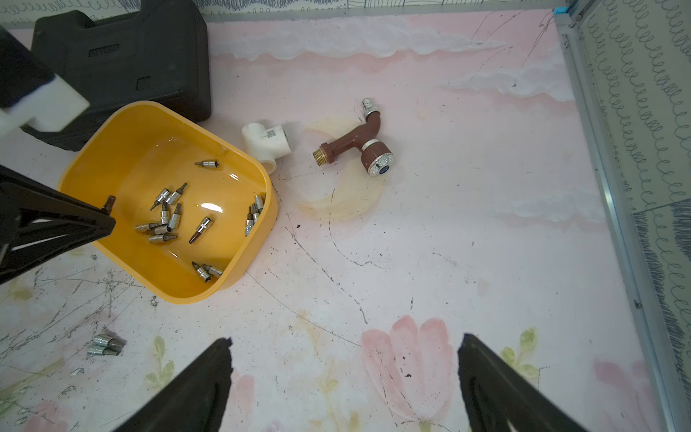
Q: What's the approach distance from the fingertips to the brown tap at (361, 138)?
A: 26.6 centimetres.
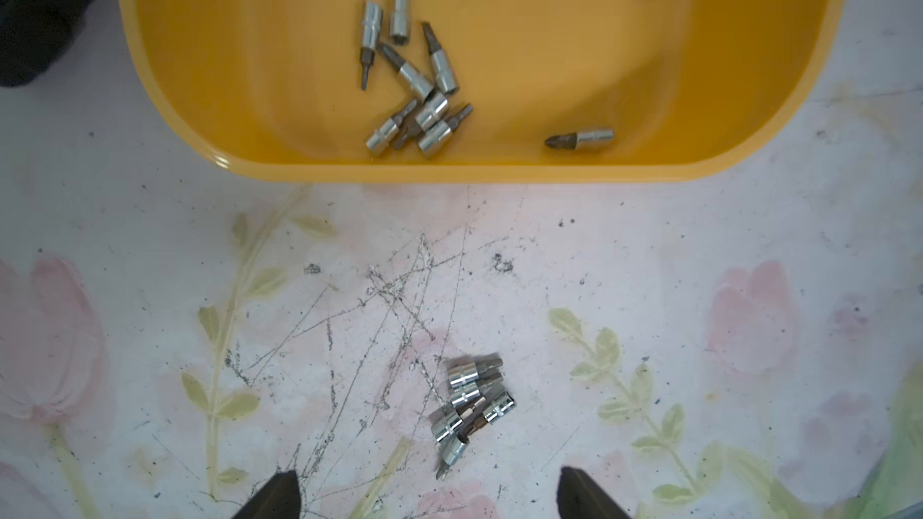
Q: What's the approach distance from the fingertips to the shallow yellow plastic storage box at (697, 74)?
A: 12.9 centimetres.
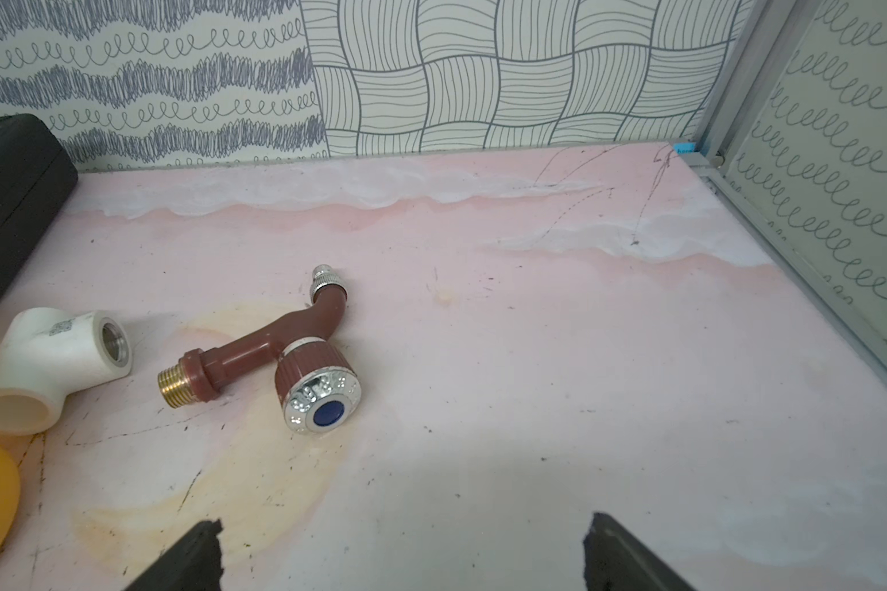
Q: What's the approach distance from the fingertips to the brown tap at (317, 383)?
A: 8.1 centimetres.
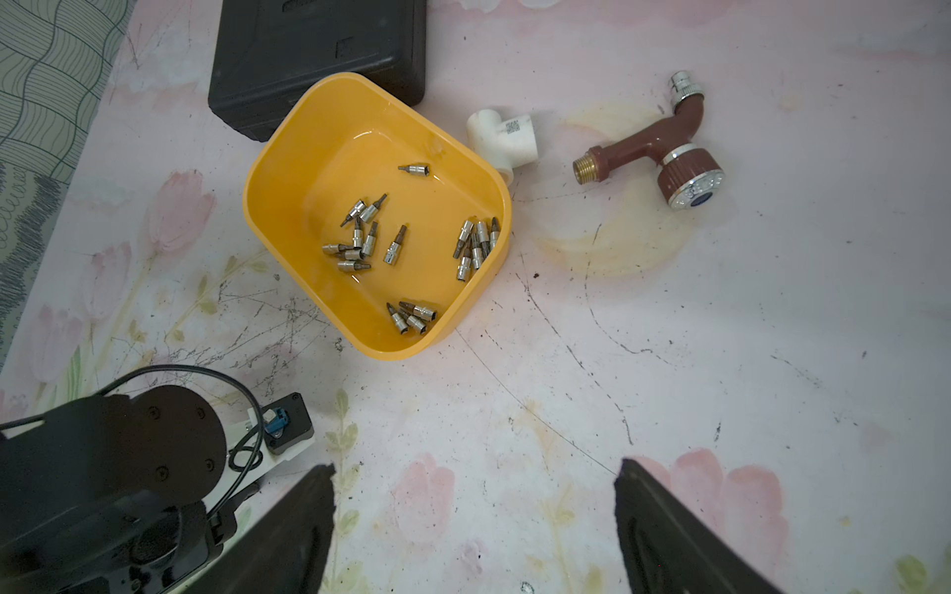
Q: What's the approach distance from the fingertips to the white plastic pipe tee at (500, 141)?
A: 24.3 centimetres.
